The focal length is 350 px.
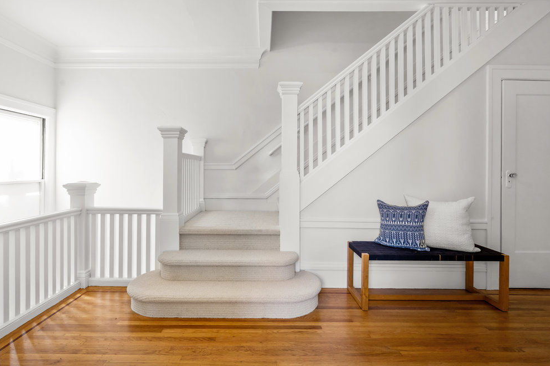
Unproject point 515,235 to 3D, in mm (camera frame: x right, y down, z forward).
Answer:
(2243, 490, 3302)

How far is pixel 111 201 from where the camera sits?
14.6 ft

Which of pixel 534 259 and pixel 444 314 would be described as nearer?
pixel 444 314

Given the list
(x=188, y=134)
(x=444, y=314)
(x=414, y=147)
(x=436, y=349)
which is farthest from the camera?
(x=188, y=134)

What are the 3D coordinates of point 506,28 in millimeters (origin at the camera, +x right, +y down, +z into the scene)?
(2139, -1429, 3215)

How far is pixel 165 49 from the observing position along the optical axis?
4.29 metres

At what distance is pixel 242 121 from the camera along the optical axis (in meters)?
4.43

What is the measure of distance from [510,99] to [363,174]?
1.54 m

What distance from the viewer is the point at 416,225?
2.87 meters

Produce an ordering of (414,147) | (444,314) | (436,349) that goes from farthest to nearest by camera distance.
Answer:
(414,147), (444,314), (436,349)

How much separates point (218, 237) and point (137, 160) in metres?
1.98

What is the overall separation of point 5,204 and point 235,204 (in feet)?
8.36

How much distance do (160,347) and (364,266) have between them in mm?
1549

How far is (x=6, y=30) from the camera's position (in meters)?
3.49

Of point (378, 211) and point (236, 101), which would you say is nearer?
point (378, 211)

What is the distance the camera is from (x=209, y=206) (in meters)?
4.36

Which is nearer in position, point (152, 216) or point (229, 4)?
point (229, 4)

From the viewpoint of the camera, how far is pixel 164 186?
301cm

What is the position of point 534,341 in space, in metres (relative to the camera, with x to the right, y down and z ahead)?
(1.65, 1.01, 2.28)

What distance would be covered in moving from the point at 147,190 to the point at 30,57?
79.8 inches

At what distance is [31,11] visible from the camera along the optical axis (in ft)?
10.7

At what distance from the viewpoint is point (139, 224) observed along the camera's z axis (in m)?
3.29

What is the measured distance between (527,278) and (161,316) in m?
3.30
